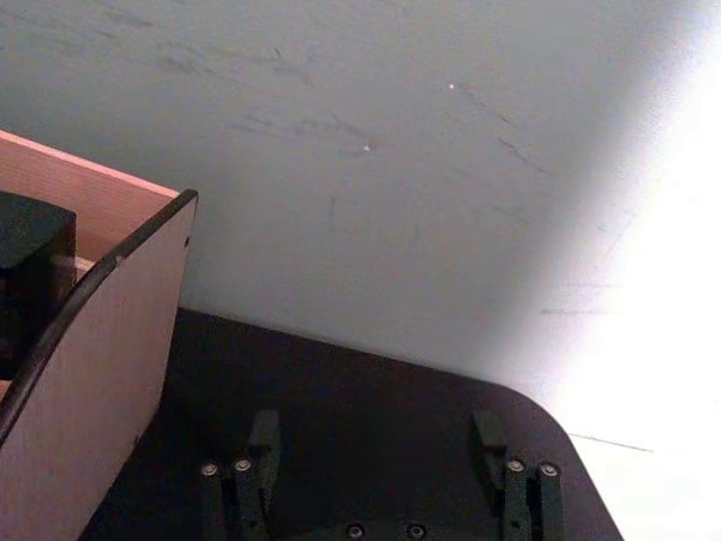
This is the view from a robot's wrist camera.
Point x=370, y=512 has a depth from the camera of 26.4 centimeters.
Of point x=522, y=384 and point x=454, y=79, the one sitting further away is point x=522, y=384.
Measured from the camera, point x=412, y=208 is 32.5 centimeters away.
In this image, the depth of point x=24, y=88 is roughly 27.4 centimeters.
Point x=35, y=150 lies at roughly 19.4 centimeters from the camera.
